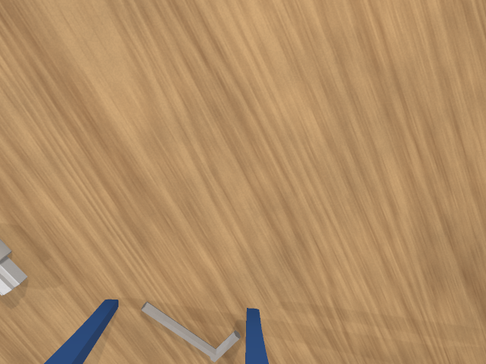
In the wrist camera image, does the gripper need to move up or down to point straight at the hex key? down
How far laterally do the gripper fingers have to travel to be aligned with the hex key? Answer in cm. right: 0.3 cm
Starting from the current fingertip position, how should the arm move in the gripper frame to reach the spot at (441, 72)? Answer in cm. right: 13.1 cm, then up: 12.3 cm, then forward: 1.8 cm
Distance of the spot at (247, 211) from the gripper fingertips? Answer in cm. 6.4 cm
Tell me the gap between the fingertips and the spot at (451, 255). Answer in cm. 15.9 cm
